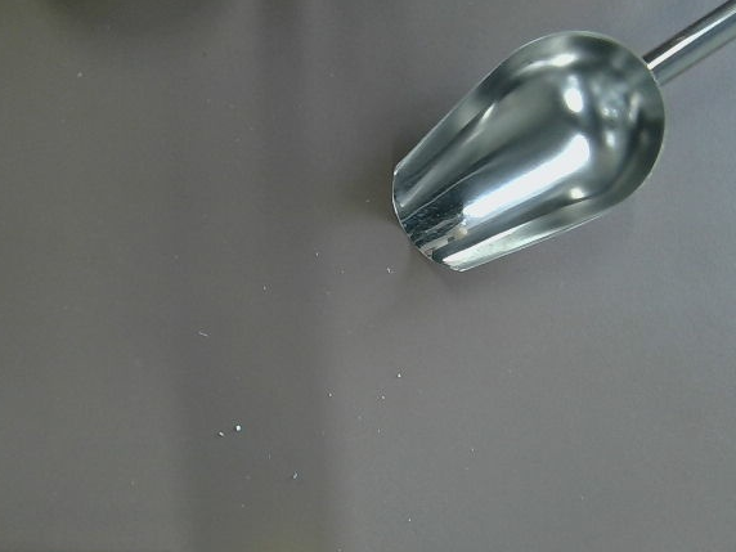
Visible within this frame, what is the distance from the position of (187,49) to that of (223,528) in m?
0.29

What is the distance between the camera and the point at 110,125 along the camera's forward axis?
0.36m

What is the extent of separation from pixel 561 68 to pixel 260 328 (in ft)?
0.73

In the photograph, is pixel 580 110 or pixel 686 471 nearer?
pixel 580 110

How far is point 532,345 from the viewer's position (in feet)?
1.15

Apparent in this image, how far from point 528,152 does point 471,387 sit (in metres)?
0.14

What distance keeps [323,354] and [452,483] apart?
108mm

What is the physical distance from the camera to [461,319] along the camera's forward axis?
353 mm

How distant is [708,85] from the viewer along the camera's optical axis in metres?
0.34

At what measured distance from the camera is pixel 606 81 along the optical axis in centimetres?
31.2

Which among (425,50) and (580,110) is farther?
(425,50)

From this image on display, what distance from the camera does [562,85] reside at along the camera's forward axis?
12.48 inches

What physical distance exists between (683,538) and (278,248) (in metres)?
0.29

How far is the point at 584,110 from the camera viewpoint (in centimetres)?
31.8

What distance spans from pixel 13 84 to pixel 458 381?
32.5 centimetres

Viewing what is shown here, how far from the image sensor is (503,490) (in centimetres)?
35.4

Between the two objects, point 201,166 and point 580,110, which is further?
point 201,166

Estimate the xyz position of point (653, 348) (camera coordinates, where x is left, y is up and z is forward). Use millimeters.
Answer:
(-165, -42, 349)

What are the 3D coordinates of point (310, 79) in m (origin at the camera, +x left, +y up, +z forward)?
(0.034, 0.117, 0.353)

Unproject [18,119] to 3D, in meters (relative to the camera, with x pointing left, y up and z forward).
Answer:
(0.214, 0.096, 0.360)

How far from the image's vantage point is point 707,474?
350mm
